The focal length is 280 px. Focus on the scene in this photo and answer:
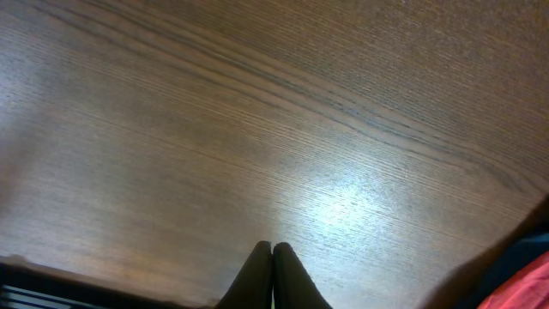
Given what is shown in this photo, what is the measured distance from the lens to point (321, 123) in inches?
9.57

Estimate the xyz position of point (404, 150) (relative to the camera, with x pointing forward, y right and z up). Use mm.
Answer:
(253, 121, 3)

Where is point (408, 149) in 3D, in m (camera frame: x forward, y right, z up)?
(0.252, 0.124, 0.003)

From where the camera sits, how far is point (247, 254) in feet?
1.061

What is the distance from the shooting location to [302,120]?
0.243m

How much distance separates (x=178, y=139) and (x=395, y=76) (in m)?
0.194

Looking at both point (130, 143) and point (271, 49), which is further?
point (130, 143)

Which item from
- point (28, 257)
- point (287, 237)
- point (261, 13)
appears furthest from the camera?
point (28, 257)

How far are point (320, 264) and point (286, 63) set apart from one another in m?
0.232

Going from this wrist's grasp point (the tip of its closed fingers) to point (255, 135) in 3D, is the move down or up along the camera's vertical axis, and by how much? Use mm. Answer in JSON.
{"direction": "up", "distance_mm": 51}

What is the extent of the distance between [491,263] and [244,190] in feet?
0.967

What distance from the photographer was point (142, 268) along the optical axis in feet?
1.118

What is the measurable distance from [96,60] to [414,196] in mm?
313

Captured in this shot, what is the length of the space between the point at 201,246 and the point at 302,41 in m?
0.244

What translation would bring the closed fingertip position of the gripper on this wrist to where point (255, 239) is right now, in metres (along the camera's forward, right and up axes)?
(0.217, -0.019, -0.062)

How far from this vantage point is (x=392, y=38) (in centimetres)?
20.9

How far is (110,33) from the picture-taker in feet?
0.702

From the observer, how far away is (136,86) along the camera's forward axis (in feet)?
0.766

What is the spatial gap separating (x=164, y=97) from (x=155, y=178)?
8.6cm

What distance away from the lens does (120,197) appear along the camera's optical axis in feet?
0.952

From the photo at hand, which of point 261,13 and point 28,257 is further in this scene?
point 28,257

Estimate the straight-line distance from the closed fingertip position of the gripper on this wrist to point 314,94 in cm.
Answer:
16.4

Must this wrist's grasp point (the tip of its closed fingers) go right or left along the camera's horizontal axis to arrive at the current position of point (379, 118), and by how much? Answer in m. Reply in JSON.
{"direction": "right", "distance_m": 0.093}

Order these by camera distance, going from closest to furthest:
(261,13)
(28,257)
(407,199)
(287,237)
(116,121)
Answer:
(261,13) < (116,121) < (407,199) < (287,237) < (28,257)

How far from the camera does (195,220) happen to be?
0.301m

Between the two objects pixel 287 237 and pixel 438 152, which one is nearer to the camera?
pixel 438 152

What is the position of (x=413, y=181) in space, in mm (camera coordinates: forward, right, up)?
(268, 136, -27)
